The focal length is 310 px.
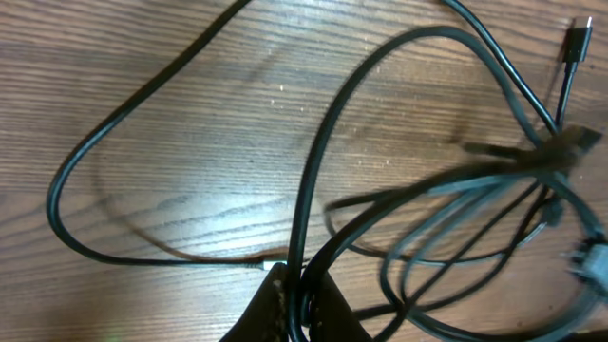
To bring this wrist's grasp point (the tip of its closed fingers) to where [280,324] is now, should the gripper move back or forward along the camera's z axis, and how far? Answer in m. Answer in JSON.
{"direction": "back", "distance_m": 0.030}

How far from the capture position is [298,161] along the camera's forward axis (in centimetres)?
22.2

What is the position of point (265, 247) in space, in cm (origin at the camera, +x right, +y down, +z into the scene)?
(-3.2, 6.2, 25.1)

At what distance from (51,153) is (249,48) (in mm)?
139

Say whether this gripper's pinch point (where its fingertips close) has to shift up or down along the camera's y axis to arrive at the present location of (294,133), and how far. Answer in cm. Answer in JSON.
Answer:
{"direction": "up", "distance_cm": 6.0}

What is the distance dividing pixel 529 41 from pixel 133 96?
0.873 feet

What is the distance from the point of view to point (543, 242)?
312 millimetres

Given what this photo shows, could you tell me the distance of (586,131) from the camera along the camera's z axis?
25.8 centimetres

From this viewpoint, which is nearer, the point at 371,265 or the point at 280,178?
the point at 280,178

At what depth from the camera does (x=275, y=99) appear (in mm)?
200

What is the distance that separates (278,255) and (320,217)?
0.048 m

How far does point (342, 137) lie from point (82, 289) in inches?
9.10

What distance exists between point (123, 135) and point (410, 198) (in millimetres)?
213

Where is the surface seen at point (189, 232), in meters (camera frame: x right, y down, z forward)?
(-0.087, 0.046, 0.232)

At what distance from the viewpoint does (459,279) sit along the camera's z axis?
1.025 ft

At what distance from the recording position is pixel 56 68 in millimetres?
171

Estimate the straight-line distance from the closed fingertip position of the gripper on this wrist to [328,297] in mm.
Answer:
26

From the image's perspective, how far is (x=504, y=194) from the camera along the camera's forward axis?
0.273 meters

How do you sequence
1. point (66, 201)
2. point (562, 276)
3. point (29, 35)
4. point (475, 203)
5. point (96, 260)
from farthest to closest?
point (562, 276) > point (475, 203) > point (96, 260) > point (66, 201) > point (29, 35)

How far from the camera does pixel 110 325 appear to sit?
0.258m

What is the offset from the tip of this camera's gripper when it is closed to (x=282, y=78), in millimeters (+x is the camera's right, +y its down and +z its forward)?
(-13, -93, 100)

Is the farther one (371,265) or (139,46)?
(371,265)

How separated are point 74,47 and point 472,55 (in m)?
0.246

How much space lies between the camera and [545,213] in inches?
11.56

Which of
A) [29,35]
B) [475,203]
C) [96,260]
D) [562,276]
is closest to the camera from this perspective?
[29,35]

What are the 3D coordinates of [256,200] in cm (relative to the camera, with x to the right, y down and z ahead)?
(-3.6, 2.2, 23.0)
